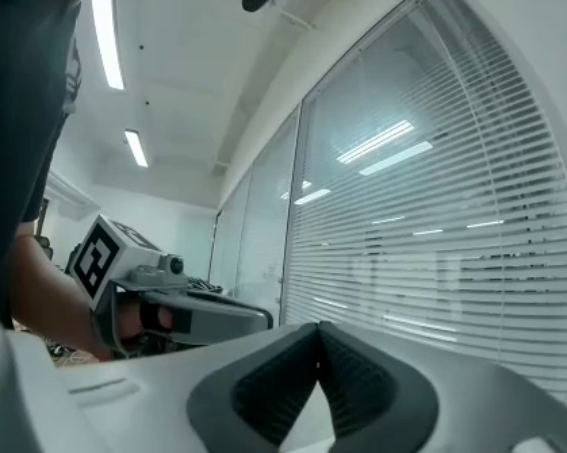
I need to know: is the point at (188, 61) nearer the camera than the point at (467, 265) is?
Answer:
no
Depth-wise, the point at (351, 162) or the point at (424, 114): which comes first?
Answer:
the point at (424, 114)
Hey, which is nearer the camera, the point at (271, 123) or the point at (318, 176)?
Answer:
the point at (318, 176)
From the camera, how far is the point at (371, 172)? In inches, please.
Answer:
~26.0 inches
